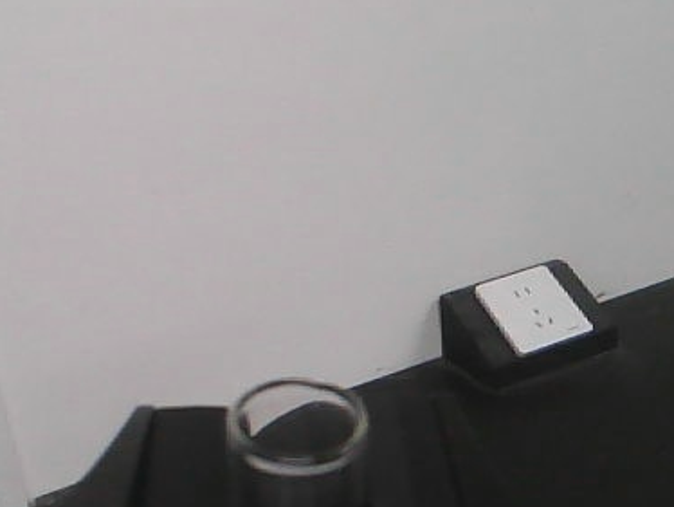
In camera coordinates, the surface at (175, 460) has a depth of 4 inches.
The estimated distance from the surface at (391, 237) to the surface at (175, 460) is 31 inches.
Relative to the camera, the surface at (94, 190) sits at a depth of 29 inches.
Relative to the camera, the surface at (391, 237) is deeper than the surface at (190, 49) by 5 inches.
